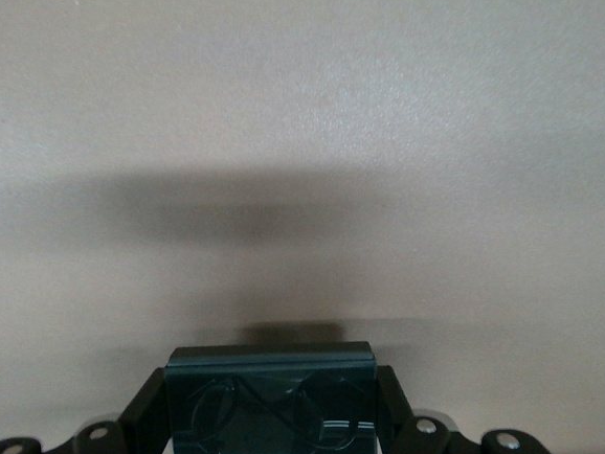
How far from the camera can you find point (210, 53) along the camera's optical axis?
0.15 m

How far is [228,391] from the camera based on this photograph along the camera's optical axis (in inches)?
5.29

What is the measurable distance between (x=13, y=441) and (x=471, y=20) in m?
0.19

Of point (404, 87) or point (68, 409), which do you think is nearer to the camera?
point (404, 87)

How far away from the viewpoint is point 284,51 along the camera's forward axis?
0.487 feet

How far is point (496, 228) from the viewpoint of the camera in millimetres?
159

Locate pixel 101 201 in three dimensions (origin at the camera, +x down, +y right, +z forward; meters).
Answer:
(-0.010, -0.079, 0.158)

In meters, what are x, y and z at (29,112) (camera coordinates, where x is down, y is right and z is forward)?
(-0.044, -0.104, 0.153)

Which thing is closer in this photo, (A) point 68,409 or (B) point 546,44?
(B) point 546,44

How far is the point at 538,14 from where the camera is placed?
0.14 m

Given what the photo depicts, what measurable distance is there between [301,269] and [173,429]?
7.3 cm

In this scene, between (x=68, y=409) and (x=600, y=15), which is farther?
(x=68, y=409)

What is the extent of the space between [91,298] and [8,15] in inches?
4.33

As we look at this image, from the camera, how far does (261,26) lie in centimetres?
14.7

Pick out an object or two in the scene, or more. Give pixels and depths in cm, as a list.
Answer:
- black phone (269, 407): 13.5 cm

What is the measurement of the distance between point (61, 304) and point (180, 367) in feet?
0.22

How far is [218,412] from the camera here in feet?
0.44

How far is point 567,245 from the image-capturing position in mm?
160
